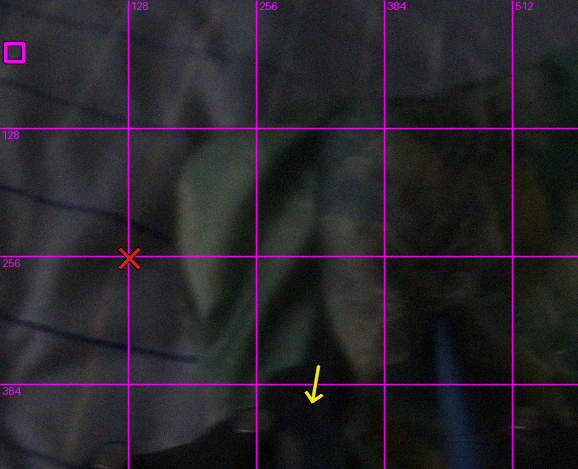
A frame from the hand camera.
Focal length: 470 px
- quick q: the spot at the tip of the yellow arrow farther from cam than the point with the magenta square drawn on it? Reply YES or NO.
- NO
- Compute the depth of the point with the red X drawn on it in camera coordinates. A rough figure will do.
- about 19 cm
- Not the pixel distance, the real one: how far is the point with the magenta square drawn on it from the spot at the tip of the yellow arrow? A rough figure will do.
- about 23 cm
